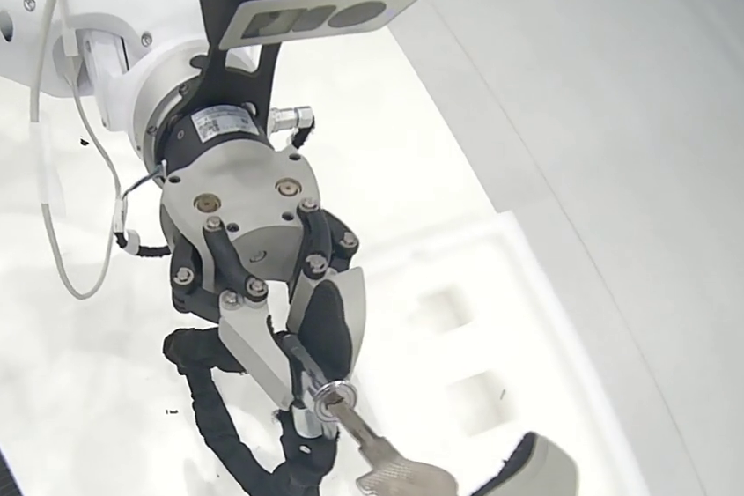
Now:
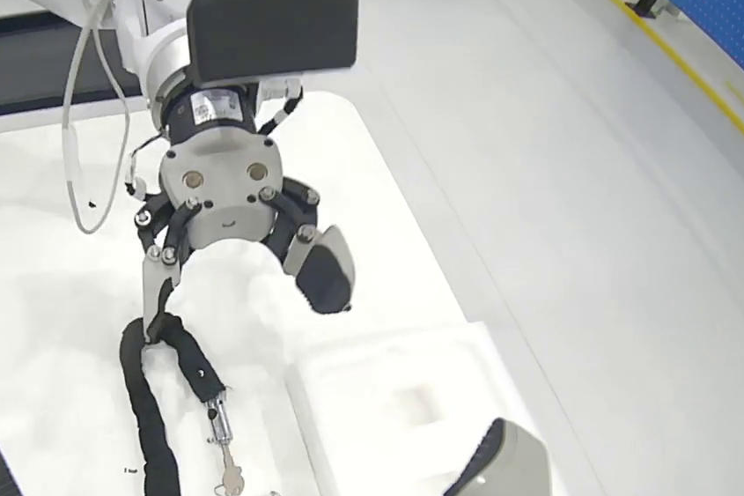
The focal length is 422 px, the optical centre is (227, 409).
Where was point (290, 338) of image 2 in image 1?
hidden
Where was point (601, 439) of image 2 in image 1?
[642, 309]
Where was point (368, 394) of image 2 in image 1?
[393, 305]
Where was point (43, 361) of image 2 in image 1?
[70, 318]
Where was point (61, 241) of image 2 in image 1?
[60, 189]
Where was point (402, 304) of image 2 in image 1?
[423, 201]
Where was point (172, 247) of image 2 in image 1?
moved
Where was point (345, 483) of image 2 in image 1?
[377, 397]
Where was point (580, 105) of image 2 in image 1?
out of view
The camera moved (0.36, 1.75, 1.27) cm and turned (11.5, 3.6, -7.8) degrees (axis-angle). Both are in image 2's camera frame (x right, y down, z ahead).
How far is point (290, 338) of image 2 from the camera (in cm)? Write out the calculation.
Match in image 1: hidden, so can't triangulate
Estimated depth ≈ 44.3 cm
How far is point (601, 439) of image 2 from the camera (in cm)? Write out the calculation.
Match in image 1: (642, 309)
Lens distortion: too large to triangulate
Estimated depth ≈ 108.9 cm
